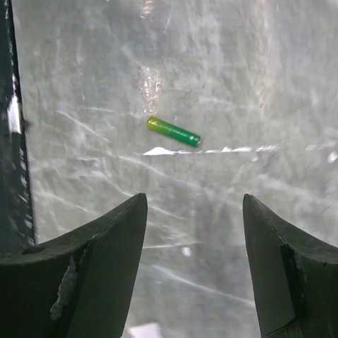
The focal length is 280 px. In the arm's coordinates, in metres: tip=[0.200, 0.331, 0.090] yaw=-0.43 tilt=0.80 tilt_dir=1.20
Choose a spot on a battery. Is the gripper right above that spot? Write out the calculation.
Battery: pixel (172, 131)
Where the gripper would land: (204, 182)
Error right in the image: about -0.024 m
Error up in the image: about 0.041 m
Image right, in the arm's axes = (cos(yaw), sin(yaw)) = (cos(-0.43), sin(-0.43)) = (0.909, -0.417)
Image up, in the arm's axes = (-sin(yaw), cos(yaw)) = (0.417, 0.909)
Move = error right * image right + error up * image up = -0.024 * (0.909, -0.417) + 0.041 * (0.417, 0.909) = (-0.005, 0.047) m
New position = tip + move = (0.200, 0.331) + (-0.005, 0.047) = (0.195, 0.378) m
Distance to move = sqrt((-0.005)^2 + 0.047^2) = 0.047 m
Lined up (within 0.02 m)? 0.047 >= 0.02, so no
